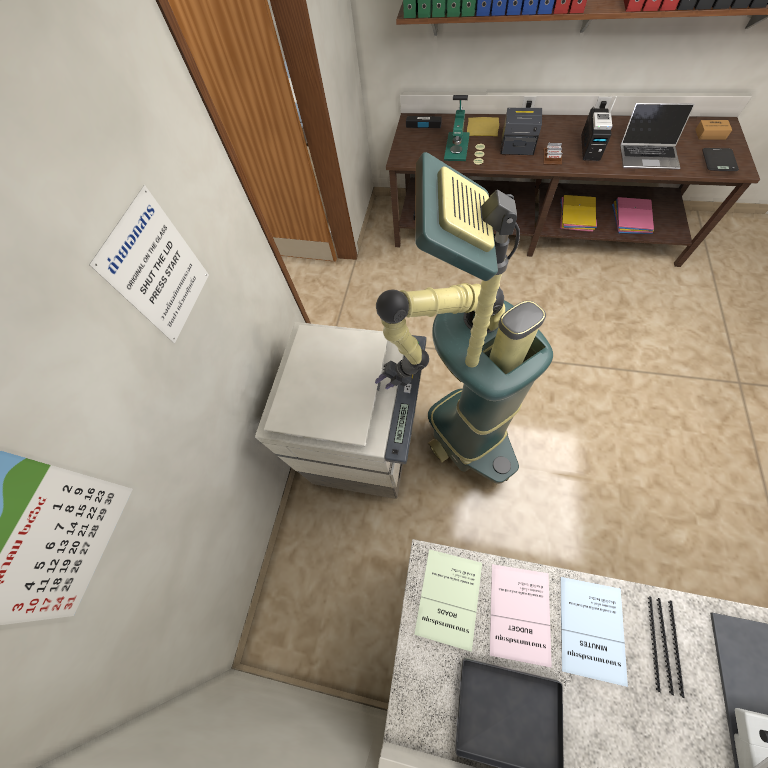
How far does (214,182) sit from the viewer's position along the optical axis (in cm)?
134.9

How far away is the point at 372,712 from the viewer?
5.796 ft

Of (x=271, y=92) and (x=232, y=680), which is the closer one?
(x=232, y=680)

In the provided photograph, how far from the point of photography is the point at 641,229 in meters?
2.800

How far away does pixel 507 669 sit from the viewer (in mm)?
1292

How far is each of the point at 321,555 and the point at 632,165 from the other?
3101mm

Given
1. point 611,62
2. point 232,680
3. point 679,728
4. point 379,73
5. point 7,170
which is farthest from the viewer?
point 379,73

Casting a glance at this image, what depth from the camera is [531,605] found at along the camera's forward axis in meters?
1.396

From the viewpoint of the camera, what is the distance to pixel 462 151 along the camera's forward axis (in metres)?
2.593

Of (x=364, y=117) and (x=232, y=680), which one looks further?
(x=364, y=117)

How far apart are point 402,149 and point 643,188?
200.3 cm

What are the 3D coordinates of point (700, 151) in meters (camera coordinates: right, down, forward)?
(2.030, -1.491, 2.413)

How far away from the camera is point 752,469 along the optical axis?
223.9 centimetres

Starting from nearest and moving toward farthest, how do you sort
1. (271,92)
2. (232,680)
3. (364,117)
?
(232,680)
(271,92)
(364,117)

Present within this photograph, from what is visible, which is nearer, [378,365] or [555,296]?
[378,365]

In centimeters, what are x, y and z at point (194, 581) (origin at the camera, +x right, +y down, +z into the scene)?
(-77.5, 80.8, 153.9)

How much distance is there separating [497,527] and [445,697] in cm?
105.2

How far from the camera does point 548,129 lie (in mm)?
2650

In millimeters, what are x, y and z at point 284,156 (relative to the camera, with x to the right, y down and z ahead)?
(-656, -1500, 2480)

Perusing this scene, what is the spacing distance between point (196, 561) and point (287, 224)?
2.486 metres

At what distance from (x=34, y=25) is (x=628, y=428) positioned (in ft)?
9.797

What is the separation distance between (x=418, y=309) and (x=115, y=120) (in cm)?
91.7

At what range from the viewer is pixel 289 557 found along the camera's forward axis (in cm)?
224.8
